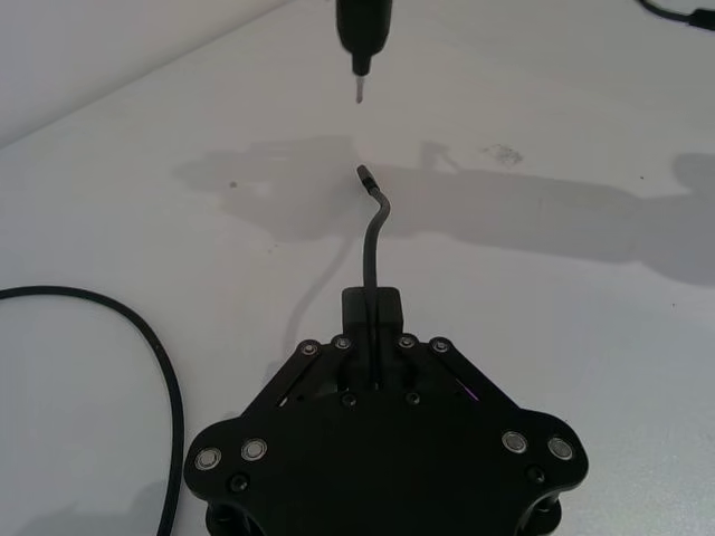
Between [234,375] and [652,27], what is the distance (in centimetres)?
57.7

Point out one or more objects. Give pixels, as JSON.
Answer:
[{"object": "data cable", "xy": [375, 230]}]

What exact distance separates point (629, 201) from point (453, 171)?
121mm

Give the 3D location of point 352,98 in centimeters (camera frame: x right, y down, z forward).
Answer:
(-0.5, -12.7, 34.4)

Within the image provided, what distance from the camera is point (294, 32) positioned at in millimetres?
409

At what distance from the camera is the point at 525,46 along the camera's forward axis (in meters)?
0.432

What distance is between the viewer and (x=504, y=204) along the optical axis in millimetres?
279

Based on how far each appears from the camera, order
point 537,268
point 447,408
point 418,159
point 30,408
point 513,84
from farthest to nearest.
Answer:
1. point 513,84
2. point 418,159
3. point 537,268
4. point 30,408
5. point 447,408

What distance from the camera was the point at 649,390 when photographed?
0.207 metres

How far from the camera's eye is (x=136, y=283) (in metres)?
0.225

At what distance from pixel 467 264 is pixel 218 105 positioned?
0.714 feet

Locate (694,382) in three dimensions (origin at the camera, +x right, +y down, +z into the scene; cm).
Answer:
(16.3, 5.9, 21.2)

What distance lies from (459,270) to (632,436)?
10.9 cm

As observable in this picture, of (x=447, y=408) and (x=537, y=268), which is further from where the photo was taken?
(x=537, y=268)

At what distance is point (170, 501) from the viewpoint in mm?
166

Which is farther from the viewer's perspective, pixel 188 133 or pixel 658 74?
pixel 658 74

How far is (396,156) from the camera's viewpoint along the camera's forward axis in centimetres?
30.1

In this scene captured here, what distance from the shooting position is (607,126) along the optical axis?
0.352 metres
